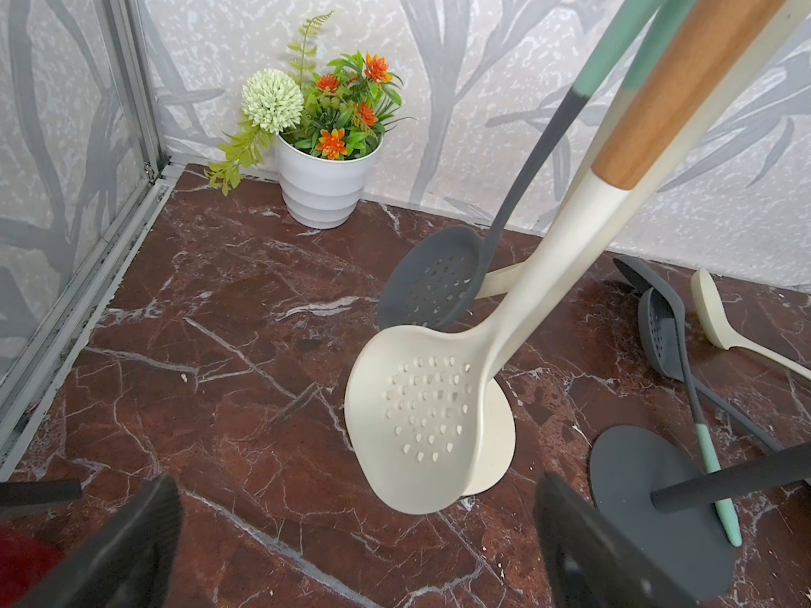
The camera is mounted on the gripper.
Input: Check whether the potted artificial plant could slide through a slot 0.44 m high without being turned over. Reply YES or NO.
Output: YES
